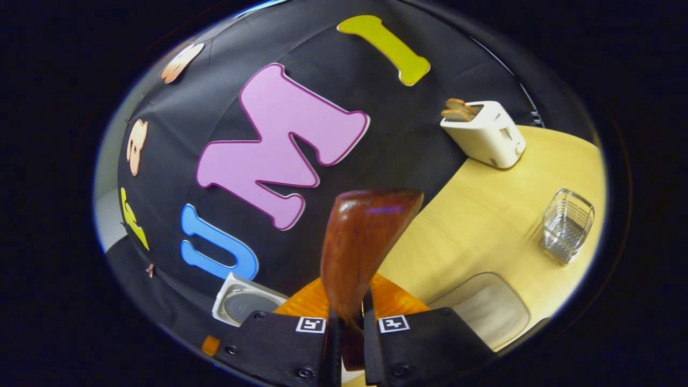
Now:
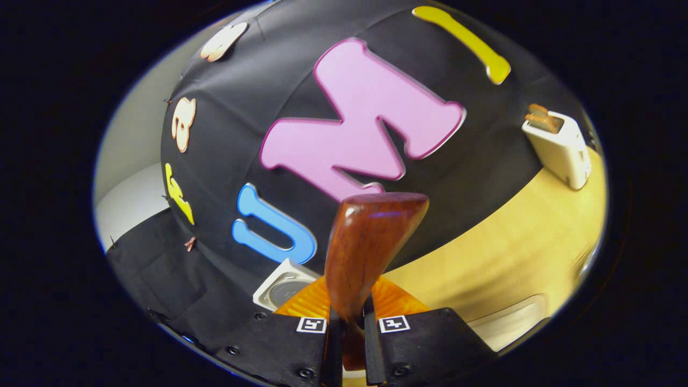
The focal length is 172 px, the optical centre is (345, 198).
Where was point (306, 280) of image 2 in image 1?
[254, 292]
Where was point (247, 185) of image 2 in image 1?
[187, 205]
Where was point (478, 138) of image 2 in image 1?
[390, 140]
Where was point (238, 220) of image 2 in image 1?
[185, 241]
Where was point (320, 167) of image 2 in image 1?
[246, 184]
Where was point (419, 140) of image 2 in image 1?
[327, 150]
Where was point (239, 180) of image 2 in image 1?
[181, 202]
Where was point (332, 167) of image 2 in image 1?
[256, 183]
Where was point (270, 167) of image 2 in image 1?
[205, 187]
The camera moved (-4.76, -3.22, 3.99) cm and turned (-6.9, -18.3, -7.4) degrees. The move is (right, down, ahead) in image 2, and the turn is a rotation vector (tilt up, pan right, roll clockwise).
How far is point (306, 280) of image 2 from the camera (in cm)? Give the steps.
Match in image 1: (254, 292)
Lens distortion: too large to triangulate
Depth by eye: about 36.8 cm
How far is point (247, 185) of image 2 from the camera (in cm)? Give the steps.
Match in image 1: (187, 205)
Lens distortion: too large to triangulate
Depth by eye: about 38.9 cm
